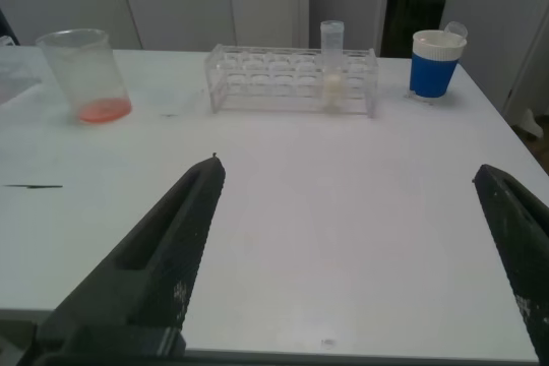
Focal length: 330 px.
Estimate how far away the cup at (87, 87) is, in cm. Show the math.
Real size ≈ 12.2 cm
Edge pixels: (69, 30), (99, 122)
Size in pixels = √((99 − 69)² + (122 − 30)²) = 97 px
Distance from the camera = focal length × real size ÷ size in pixels = 330 × 12.2 ÷ 97 = 41.5 cm
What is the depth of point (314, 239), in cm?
31.1
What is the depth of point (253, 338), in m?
0.242
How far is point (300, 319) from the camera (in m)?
0.253
